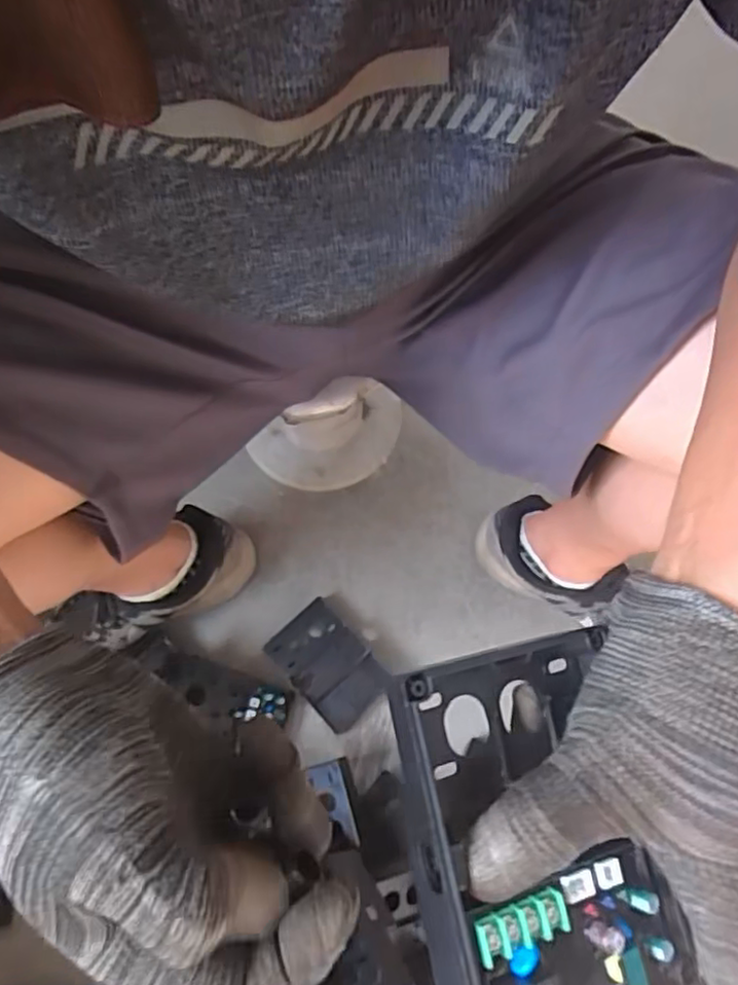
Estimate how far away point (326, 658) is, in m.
0.729
